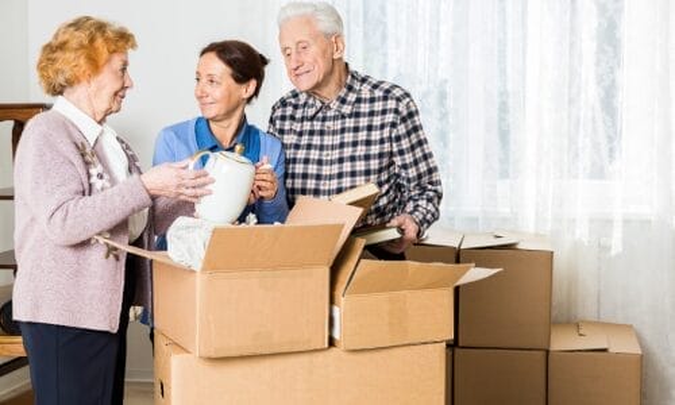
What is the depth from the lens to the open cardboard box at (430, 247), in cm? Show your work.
Edges: (406, 250), (458, 253)
Physical size parallel to the image plane ≈ 17.2 cm
Apparent size = √((458 - 406)² + (253 - 250)²) = 52 px
Focal length ≈ 1020 px
Distance from the camera = focal length × physical size / apparent size = 1020 × 17.2 / 52 = 337.4 cm
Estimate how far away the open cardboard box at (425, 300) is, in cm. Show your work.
Edges: (333, 270), (500, 270)
Physical size parallel to the image plane ≈ 31.1 cm
Apparent size = 500 - 333 = 167 px
Distance from the camera = focal length × physical size / apparent size = 1020 × 31.1 / 167 = 190.0 cm
